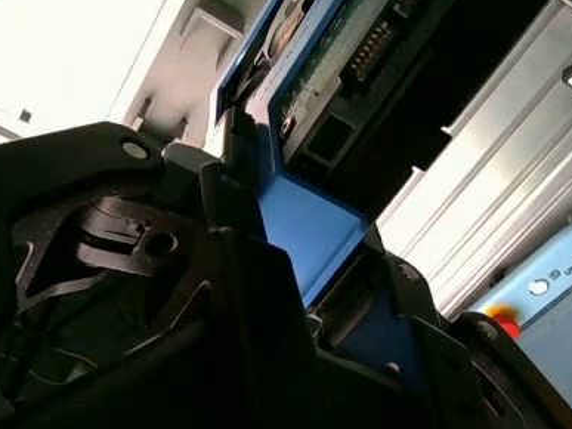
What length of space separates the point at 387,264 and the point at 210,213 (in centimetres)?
4.5

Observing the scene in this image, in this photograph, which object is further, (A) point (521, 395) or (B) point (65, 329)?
(B) point (65, 329)

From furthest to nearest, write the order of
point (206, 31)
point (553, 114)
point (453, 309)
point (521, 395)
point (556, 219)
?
point (453, 309) > point (556, 219) > point (553, 114) > point (206, 31) > point (521, 395)

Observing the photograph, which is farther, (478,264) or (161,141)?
(478,264)

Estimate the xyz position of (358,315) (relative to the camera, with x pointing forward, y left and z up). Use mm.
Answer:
(126, -15, -22)

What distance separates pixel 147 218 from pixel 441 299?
1.717ft

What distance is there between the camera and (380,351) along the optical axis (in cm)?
11.1

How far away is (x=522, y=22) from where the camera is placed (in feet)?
0.384

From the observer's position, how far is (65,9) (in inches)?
16.95

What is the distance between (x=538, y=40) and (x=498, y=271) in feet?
0.719

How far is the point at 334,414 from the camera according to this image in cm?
7.5

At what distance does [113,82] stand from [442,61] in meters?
0.388

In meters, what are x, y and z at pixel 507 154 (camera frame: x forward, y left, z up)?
(0.518, -0.189, 0.051)

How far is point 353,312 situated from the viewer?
129 mm

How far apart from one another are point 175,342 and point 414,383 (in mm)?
40

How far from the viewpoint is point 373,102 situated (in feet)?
0.416

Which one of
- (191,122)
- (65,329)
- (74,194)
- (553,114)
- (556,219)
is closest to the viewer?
(74,194)

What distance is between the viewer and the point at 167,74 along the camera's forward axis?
1.494 ft

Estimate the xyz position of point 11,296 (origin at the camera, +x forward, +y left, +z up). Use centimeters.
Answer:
(6.9, 3.4, -1.0)

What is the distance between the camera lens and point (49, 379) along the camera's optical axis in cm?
166.3

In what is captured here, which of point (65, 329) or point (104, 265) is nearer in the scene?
point (104, 265)

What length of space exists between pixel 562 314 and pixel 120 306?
3.981 ft

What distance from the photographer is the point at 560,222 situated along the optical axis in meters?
0.555
